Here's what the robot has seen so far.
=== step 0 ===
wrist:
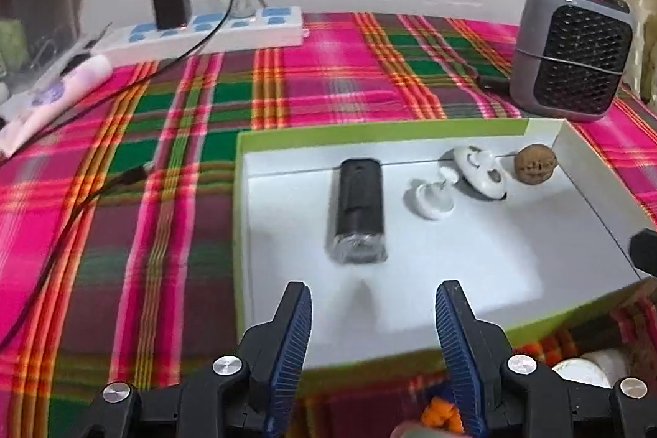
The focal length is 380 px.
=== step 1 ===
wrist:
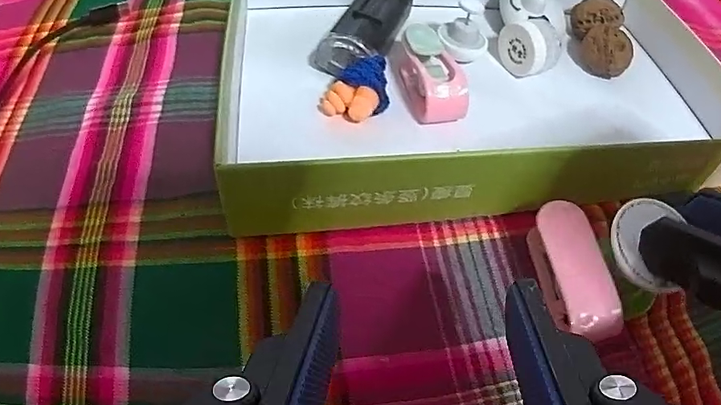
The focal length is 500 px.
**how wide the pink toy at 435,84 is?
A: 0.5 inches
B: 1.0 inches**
B

